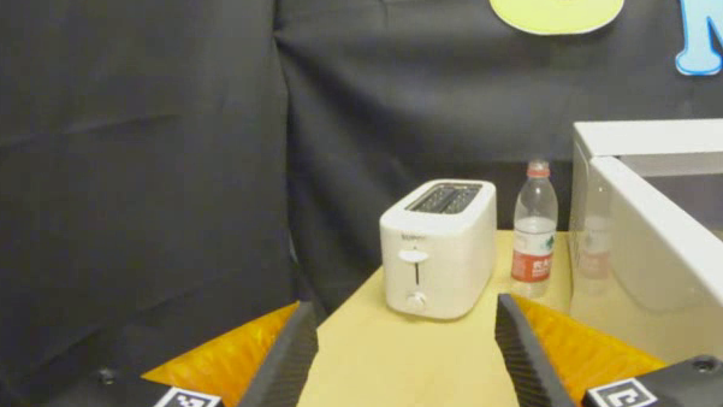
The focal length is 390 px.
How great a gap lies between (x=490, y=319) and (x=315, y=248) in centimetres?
65.1

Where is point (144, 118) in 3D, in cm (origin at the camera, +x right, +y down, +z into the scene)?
(-40.0, -15.4, 60.9)

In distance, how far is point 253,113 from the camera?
837 mm

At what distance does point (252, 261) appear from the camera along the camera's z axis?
88.0cm

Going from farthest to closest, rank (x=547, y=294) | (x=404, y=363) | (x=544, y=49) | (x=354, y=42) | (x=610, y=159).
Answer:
1. (x=354, y=42)
2. (x=544, y=49)
3. (x=547, y=294)
4. (x=404, y=363)
5. (x=610, y=159)

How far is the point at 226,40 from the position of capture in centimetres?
73.5

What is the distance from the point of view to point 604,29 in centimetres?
59.8

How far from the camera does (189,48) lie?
2.163 feet

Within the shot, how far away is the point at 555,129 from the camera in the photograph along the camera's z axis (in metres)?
0.71

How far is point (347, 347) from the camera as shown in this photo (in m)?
0.51

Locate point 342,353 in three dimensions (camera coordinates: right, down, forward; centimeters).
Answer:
(-3.0, 23.8, 50.0)

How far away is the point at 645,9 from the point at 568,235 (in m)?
0.58

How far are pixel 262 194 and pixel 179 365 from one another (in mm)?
818

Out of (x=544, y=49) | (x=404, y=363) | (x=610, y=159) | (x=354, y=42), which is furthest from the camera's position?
(x=354, y=42)

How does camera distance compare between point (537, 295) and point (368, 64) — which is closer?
point (537, 295)

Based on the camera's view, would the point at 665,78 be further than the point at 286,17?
No

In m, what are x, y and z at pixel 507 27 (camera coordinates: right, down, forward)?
(0.304, -0.410, 0.680)

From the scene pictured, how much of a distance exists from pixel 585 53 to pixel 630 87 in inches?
5.12

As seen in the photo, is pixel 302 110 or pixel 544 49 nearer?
pixel 544 49

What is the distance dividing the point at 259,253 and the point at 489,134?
61.2 cm

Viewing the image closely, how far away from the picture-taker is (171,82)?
64.1 centimetres

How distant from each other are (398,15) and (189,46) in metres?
0.47

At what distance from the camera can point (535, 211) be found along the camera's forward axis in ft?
1.76
